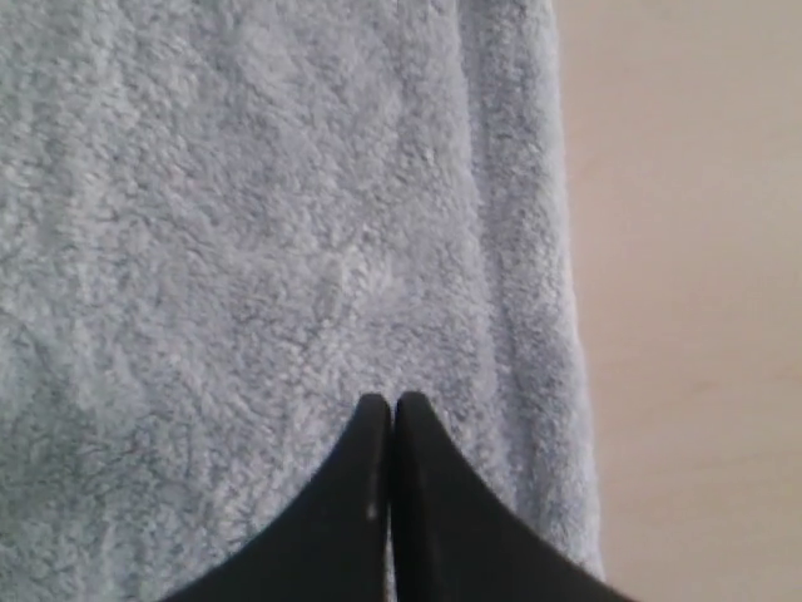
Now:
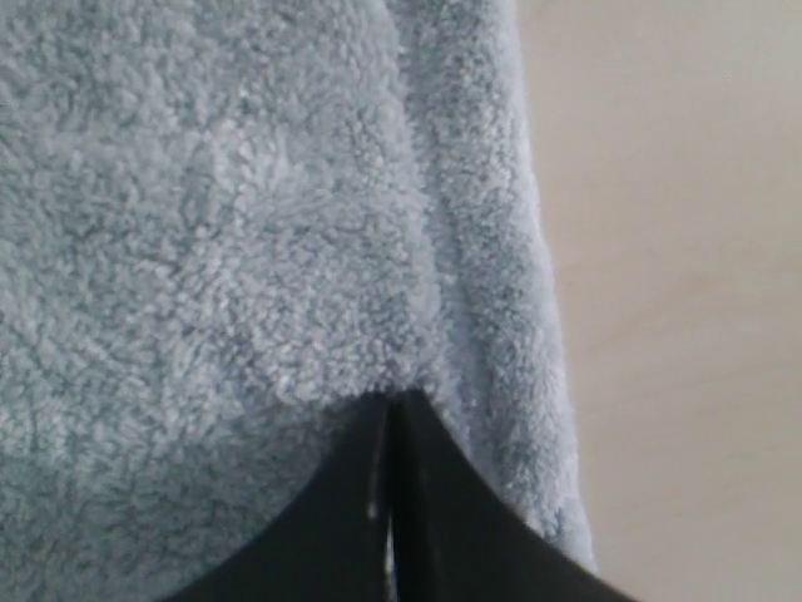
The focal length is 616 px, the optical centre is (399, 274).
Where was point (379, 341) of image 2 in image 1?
[447, 412]
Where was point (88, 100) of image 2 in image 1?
[260, 229]
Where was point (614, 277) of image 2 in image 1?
[636, 377]
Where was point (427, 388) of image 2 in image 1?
[482, 452]
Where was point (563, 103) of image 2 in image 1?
[598, 244]
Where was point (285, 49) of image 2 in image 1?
[398, 200]
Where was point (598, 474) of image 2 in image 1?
[619, 536]
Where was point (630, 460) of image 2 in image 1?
[646, 527]
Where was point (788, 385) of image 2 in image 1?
[778, 474]
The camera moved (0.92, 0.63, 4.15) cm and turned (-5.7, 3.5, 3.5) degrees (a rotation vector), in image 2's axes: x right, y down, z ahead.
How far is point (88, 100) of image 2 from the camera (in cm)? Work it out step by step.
Same point in image 1: (260, 229)
Lens distortion: small
With the camera's turn undone = (260, 229) rotated by (5.7, -3.5, -3.5) degrees = (213, 176)
Shift in x = 213 - 88 = 125 px
Pixels from centre = 213 - 399 = -186 px
Depth = (focal length * move right - pixels from centre * move ahead) / shift = (616 * 0.92 - (-186) * 4.15) / 125 = (566.72 - (-771.9)) / 125 = 1338.62 / 125 = 10.7 cm
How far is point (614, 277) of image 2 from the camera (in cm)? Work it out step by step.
Same point in image 1: (636, 377)
Lens distortion: small
With the camera's turn undone = (636, 377) rotated by (5.7, -3.5, -3.5) degrees = (595, 300)
Shift in y = 300 - 277 = 23 px
Pixels from centre = 300 - 274 = 26 px
Depth = (focal length * move down - pixels from centre * move ahead) / shift = (616 * 0.63 - 26 * 4.15) / 23 = (388.08 - 107.9) / 23 = 280.18 / 23 = 12.2 cm
